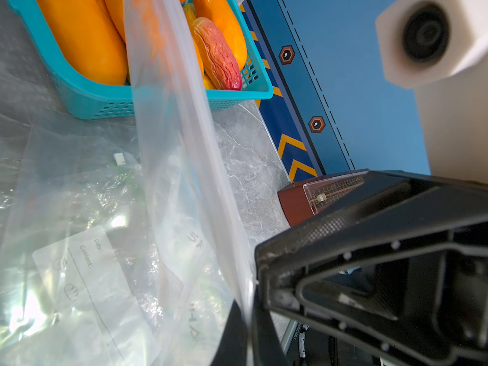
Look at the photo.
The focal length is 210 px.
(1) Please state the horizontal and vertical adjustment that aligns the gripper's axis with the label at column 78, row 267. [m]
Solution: 0.167 m to the left; 0.074 m down
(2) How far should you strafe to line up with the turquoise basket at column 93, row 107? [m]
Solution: 0.160 m to the left
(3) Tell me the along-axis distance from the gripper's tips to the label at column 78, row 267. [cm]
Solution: 7.9 cm
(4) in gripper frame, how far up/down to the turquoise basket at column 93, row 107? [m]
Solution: 0.055 m up
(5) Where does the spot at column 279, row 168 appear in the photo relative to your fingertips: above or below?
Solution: above
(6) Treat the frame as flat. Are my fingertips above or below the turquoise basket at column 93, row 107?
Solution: below
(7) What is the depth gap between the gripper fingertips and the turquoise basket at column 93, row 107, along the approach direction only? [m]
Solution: 0.155 m
